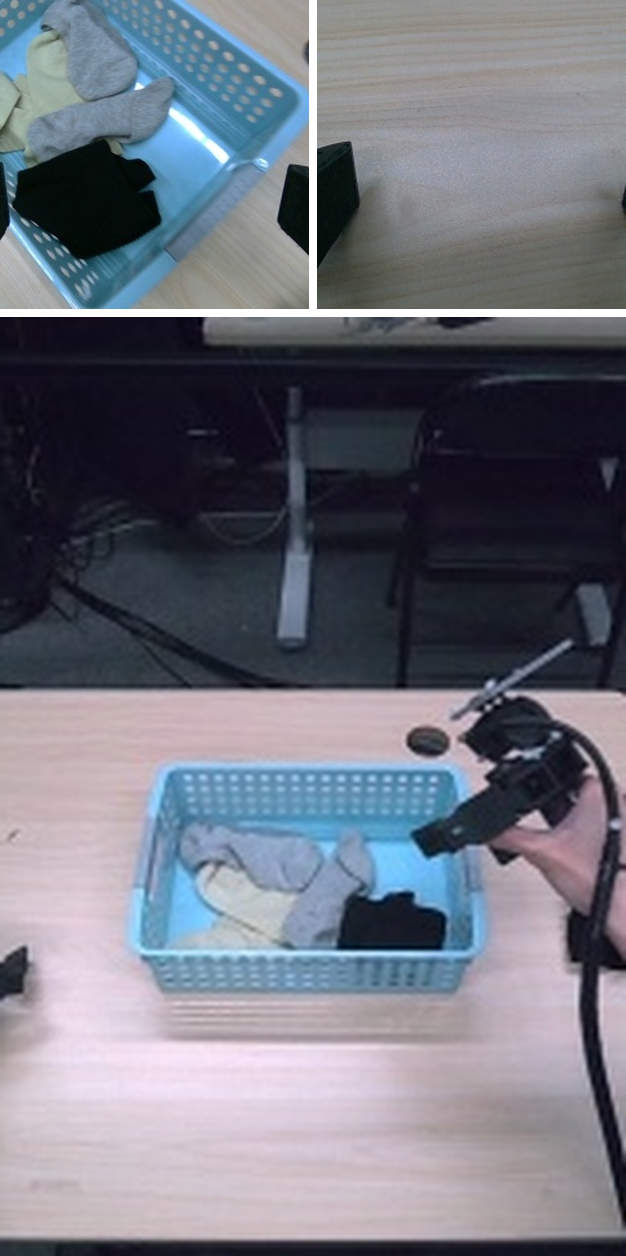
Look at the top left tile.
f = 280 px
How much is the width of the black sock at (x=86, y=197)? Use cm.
The black sock at (x=86, y=197): about 10.6 cm.
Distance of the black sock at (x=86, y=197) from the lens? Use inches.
The black sock at (x=86, y=197) sits about 8.9 in away.
